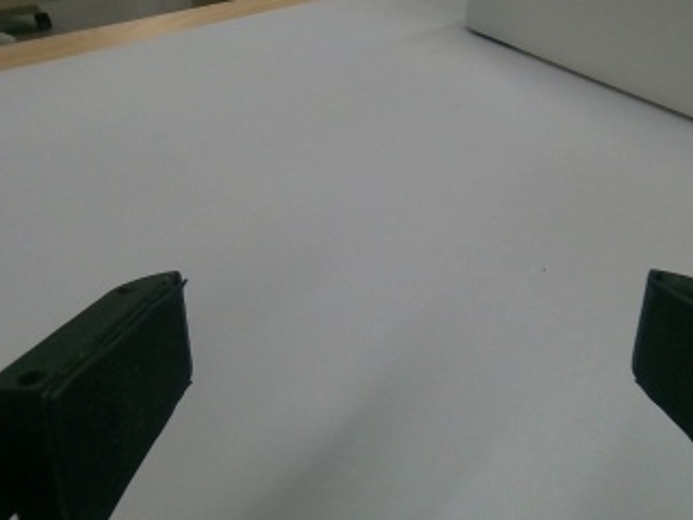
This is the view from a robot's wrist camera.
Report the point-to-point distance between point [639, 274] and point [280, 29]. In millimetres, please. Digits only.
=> 337
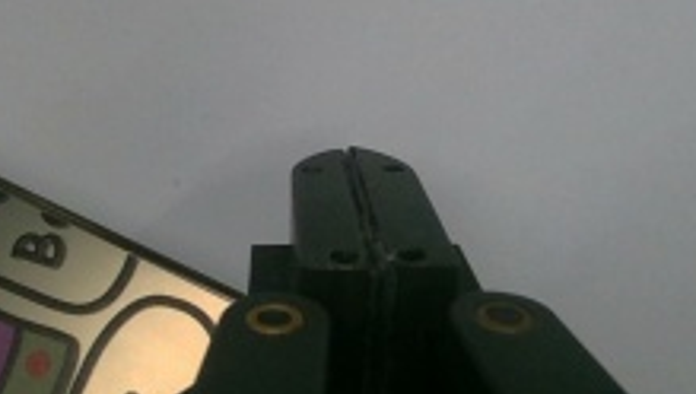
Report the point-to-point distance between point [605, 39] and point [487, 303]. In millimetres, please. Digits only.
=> 74
